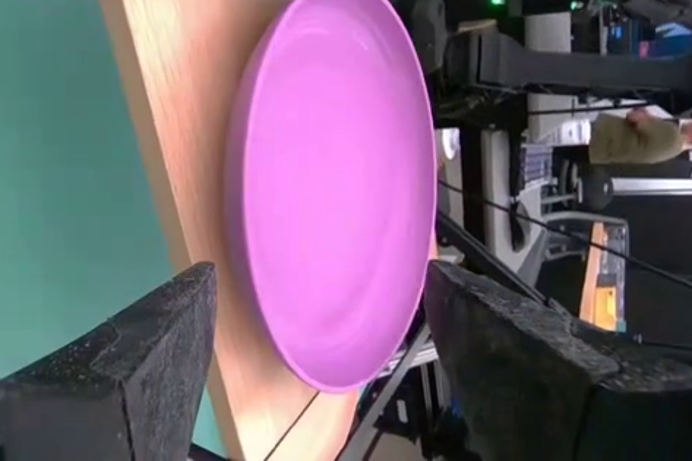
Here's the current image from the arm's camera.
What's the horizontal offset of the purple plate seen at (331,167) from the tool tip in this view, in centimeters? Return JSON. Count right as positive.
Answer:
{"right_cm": 1.7}
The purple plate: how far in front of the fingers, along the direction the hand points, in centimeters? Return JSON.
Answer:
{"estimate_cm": 14.6}
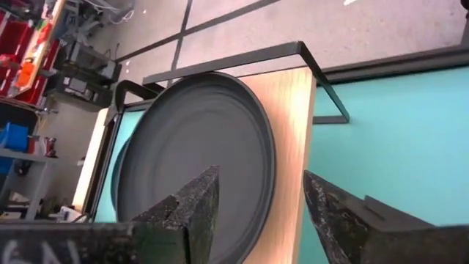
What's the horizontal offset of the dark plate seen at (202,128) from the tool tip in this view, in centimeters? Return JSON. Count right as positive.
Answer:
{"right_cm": -4.4}
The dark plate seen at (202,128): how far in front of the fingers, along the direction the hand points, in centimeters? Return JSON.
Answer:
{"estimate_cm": 13.5}
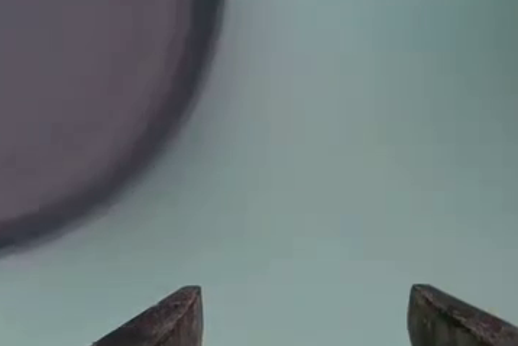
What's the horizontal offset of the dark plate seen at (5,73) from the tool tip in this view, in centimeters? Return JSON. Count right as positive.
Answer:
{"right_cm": -10.7}
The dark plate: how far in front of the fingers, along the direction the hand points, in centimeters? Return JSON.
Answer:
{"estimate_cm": 7.8}
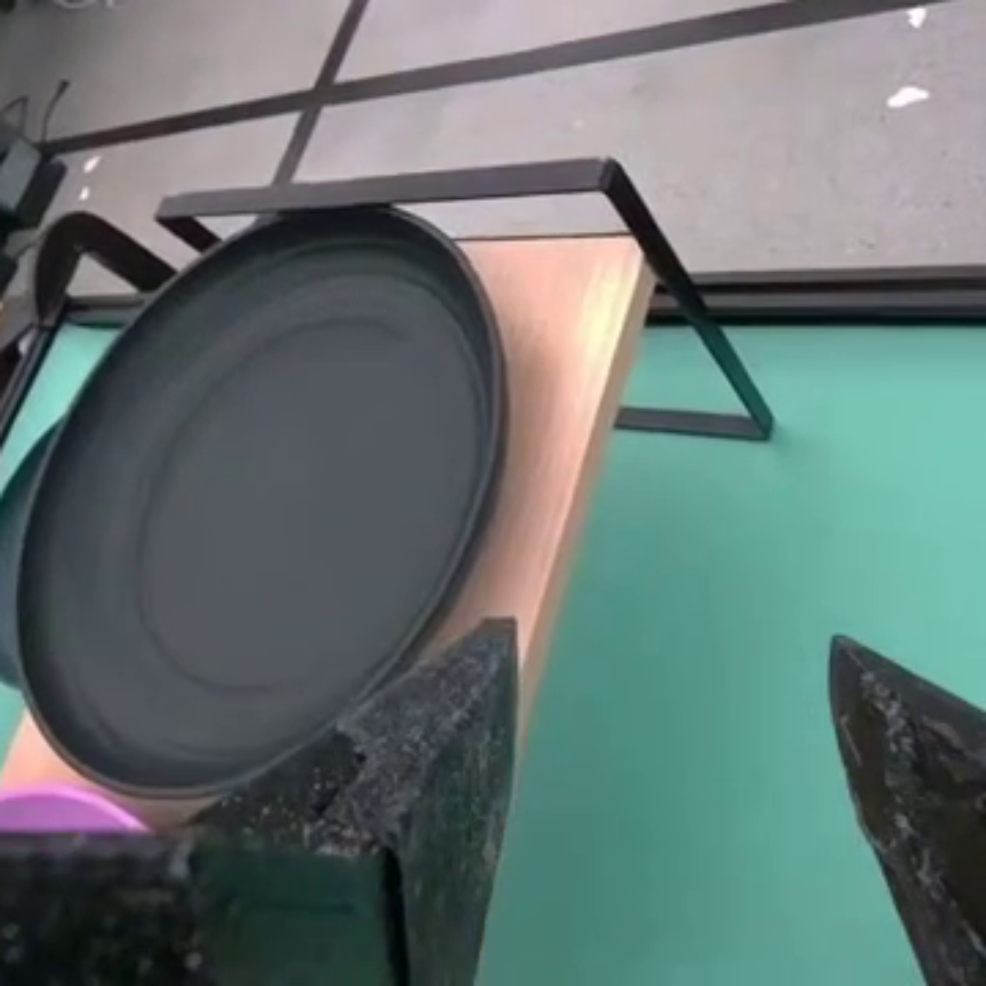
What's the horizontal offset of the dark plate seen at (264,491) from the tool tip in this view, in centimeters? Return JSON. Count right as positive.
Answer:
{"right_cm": -11.5}
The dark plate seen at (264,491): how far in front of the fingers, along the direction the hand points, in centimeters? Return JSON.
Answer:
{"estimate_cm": 18.2}
